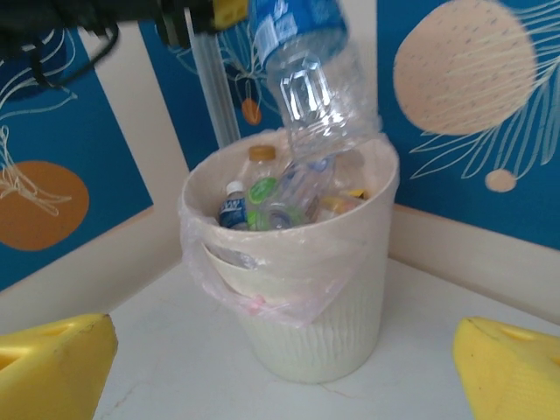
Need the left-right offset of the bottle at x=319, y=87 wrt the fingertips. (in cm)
Estimate: 2.6 centimeters right.
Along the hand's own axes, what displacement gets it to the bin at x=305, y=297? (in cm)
It's 2.5 centimeters right, 17.2 centimeters down and 21.2 centimeters forward in the gripper's frame.
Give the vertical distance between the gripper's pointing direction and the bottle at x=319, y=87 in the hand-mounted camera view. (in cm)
Around 4.1 centimeters up, I think.
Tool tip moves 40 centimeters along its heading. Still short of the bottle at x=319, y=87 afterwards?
no
